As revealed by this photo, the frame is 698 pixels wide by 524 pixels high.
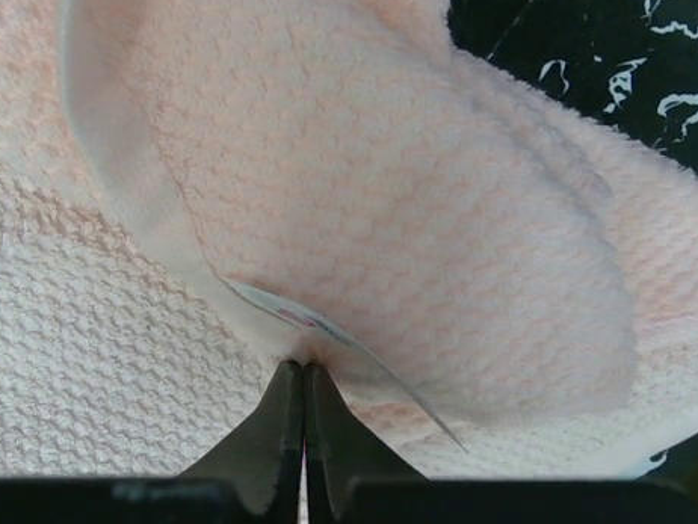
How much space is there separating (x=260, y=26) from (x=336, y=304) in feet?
0.203

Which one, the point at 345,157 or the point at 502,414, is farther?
the point at 502,414

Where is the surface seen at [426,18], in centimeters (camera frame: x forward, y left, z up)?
(13.1, -1.6, 5.2)

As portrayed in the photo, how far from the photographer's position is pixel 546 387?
5.87 inches

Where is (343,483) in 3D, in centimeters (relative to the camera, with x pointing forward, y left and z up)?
(7.3, 0.1, -2.8)

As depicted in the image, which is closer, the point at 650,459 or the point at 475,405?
the point at 475,405

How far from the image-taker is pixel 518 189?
135 mm

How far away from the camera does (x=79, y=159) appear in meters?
0.128

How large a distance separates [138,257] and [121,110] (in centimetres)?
3.5

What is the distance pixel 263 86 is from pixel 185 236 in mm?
38

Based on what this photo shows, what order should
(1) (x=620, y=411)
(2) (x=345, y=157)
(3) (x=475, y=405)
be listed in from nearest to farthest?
(2) (x=345, y=157) < (3) (x=475, y=405) < (1) (x=620, y=411)

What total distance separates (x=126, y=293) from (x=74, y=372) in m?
0.026

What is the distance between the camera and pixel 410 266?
0.449 ft

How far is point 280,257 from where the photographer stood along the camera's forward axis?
13.6cm

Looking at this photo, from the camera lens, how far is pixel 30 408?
14.7cm

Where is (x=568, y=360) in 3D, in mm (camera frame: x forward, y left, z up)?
(149, -54, -25)

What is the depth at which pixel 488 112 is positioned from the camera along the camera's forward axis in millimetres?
133

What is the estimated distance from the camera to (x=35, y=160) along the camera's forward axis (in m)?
0.127

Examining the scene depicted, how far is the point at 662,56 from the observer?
0.489 feet

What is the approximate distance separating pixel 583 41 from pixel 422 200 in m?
0.056

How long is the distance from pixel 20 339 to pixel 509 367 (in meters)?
0.122

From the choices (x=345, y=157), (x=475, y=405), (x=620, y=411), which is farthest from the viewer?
(x=620, y=411)

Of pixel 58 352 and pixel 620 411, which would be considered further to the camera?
pixel 620 411
